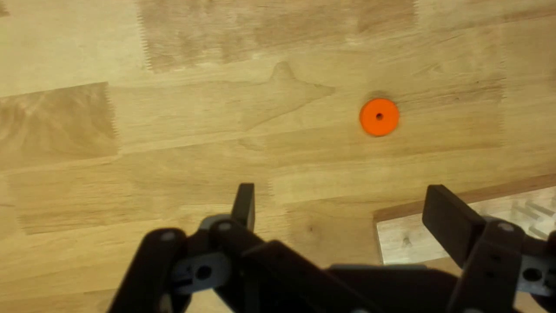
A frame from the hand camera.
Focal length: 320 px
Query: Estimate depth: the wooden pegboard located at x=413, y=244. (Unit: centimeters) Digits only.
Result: 34.7
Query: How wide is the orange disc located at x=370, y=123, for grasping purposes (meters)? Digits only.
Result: 0.040
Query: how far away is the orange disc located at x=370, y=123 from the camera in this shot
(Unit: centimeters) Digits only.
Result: 32.5
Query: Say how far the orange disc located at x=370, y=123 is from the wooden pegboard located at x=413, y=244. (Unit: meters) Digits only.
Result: 0.141
